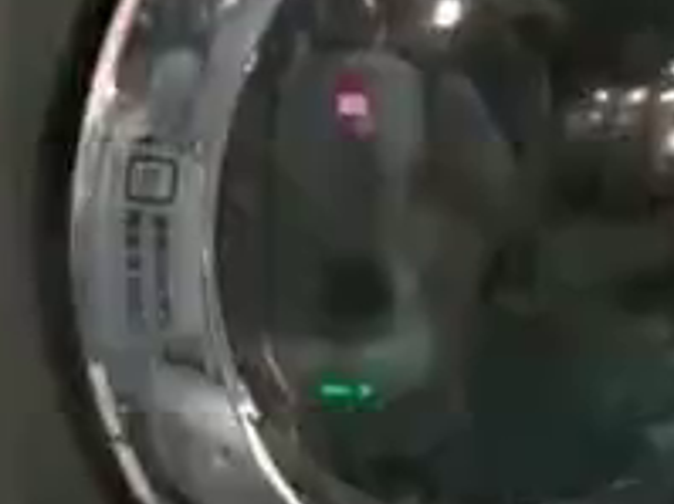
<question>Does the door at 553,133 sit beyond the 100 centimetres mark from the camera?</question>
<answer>No.</answer>
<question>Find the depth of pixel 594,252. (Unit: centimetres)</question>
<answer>67.2 centimetres.</answer>
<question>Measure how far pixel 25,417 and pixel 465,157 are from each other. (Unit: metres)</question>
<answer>0.280 metres.</answer>
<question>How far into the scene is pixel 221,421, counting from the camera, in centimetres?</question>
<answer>55.4 centimetres.</answer>
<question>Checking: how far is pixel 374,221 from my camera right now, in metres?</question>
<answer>0.617 metres.</answer>
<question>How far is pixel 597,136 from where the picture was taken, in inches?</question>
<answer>26.3 inches.</answer>
